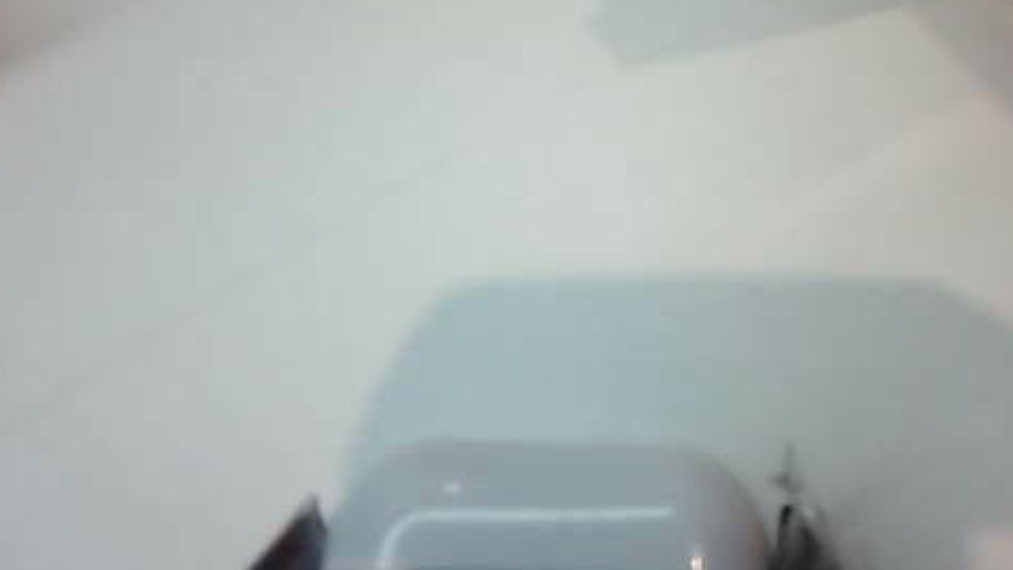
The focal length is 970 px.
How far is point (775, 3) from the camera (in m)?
0.147
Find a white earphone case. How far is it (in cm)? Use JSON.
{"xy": [545, 560], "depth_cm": 8.2}
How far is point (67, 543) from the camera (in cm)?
11.2
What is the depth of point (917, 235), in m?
0.129
